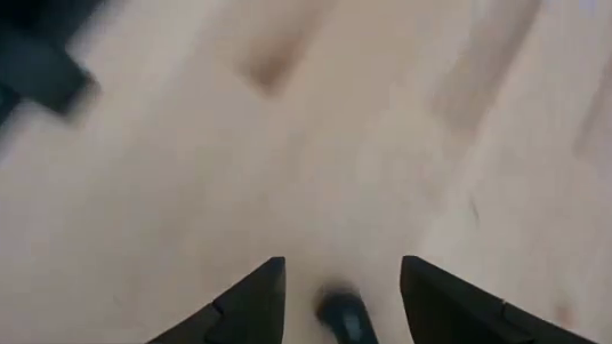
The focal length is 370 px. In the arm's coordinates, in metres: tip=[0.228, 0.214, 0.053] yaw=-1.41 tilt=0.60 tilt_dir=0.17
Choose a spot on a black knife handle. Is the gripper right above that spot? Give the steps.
Black knife handle: pixel (353, 336)
Where the gripper would land: (331, 277)
Error right in the image ~ 0.008 m
Error up in the image ~ -0.025 m
Image right, in the arm's axes = (cos(yaw), sin(yaw)) = (cos(-1.41), sin(-1.41)) = (0.160, -0.987)
Image up, in the arm's axes = (-sin(yaw), cos(yaw)) = (0.987, 0.160)
Move = error right * image right + error up * image up = 0.008 * (0.160, -0.987) + (-0.025) * (0.987, 0.160) = (-0.023, -0.012) m
New position = tip + move = (0.228, 0.214) + (-0.023, -0.012) = (0.205, 0.202) m
Length of the move = sqrt((-0.023)**2 + (-0.012)**2) = 0.026 m
Lined up (within 0.02 m)? 0.026 >= 0.02, so no
